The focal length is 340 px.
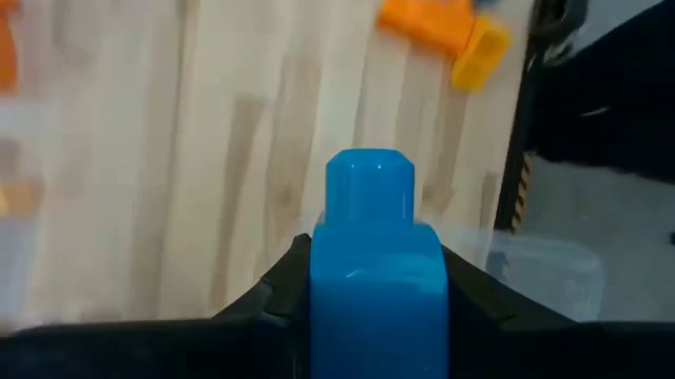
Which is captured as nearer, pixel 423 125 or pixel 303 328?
pixel 303 328

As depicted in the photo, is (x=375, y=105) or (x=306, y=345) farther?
(x=375, y=105)

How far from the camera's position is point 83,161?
34.1 cm

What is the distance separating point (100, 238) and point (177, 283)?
0.090 meters

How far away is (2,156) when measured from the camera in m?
0.330

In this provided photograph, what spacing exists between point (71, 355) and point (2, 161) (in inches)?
16.70

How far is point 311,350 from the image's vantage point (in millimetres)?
79

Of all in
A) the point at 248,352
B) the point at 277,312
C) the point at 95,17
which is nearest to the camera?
the point at 248,352

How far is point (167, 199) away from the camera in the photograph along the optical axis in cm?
35.6

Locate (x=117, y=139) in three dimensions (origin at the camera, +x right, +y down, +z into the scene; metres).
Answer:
(-0.226, -0.054, 0.343)

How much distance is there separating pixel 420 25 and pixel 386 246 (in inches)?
12.80

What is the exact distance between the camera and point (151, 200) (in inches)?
13.92

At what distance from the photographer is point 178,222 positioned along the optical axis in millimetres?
360

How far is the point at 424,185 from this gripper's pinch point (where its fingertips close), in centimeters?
29.8

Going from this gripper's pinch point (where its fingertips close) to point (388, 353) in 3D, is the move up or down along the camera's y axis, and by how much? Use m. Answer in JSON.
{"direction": "down", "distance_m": 0.019}

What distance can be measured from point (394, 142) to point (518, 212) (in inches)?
7.02

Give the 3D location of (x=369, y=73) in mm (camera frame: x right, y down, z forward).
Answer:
(32, -130, 371)

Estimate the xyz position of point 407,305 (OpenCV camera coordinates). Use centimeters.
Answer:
(1.6, 2.6, 7.9)

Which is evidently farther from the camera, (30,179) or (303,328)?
(30,179)

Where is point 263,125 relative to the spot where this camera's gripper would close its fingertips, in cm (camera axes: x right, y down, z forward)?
(-9.2, -9.0, 25.2)

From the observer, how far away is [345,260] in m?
0.083

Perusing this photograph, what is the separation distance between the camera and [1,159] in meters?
0.330

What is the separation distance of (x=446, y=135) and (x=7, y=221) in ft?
1.522

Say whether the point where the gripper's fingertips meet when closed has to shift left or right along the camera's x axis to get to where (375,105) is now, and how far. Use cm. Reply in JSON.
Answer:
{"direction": "right", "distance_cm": 2.9}

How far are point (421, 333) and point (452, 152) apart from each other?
34.3 centimetres

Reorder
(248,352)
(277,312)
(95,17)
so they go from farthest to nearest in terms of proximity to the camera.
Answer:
(95,17) > (277,312) > (248,352)

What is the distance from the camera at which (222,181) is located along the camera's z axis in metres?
0.362
